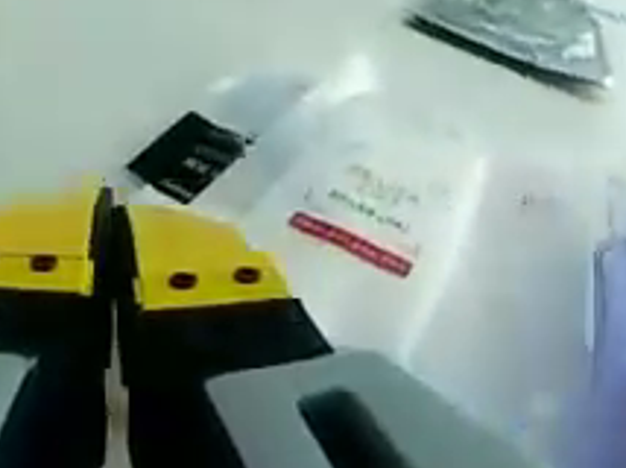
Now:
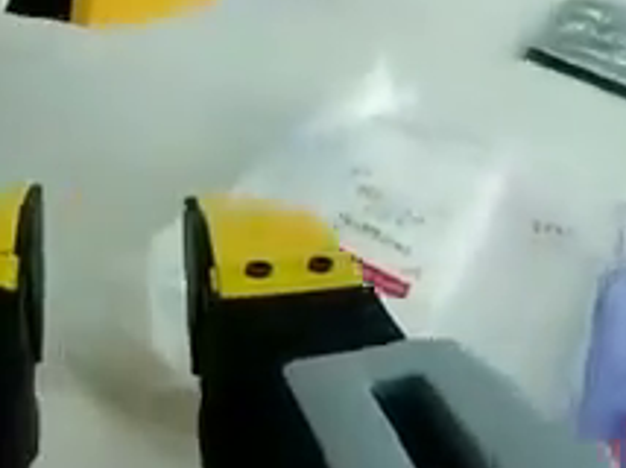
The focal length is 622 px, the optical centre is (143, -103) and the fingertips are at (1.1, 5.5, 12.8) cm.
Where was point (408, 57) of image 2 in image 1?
[281, 21]
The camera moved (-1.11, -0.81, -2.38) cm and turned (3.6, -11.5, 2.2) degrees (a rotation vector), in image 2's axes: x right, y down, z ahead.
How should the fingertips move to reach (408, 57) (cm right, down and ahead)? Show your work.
Same point in image 1: (281, 21)
Lens distortion: too large to triangulate
Depth ≈ 27.8 cm
Right of the camera ≈ 12.9 cm
Down from the camera ≈ 7.8 cm
From the fingertips = (right, down, depth) - fingertips = (12.9, 7.8, 27.8) - (1.1, 5.5, 12.8) = (11.8, 2.3, 15.0) cm
Between the fingers? no
